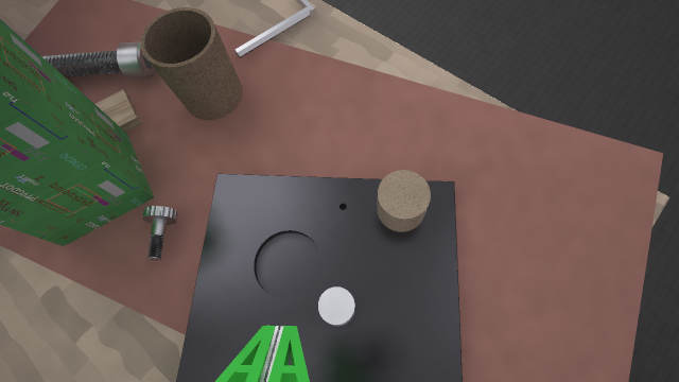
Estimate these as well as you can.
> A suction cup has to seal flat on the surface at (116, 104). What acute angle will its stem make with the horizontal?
About 90 degrees.
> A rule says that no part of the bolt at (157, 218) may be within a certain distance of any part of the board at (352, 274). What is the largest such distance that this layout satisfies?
About 2.4 centimetres.
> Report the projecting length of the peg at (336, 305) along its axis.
About 1.3 centimetres.
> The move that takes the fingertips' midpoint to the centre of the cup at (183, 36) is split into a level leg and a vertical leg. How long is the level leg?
About 22.9 centimetres.
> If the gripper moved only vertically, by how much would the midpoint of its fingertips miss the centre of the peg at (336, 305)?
About 2.4 centimetres.
